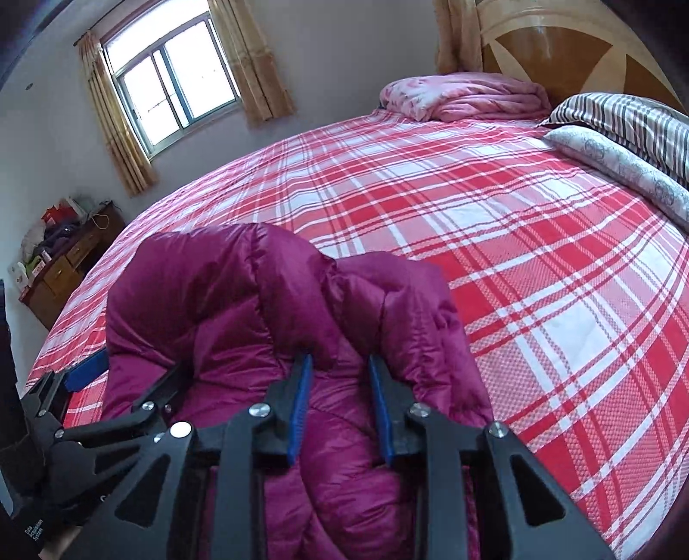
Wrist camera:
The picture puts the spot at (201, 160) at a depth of 1725 millimetres.
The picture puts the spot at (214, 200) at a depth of 580 millimetres.
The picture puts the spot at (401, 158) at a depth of 405 millimetres.
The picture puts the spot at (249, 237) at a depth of 121 millimetres.
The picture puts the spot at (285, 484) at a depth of 68 millimetres.
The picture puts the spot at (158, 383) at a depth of 111 millimetres.
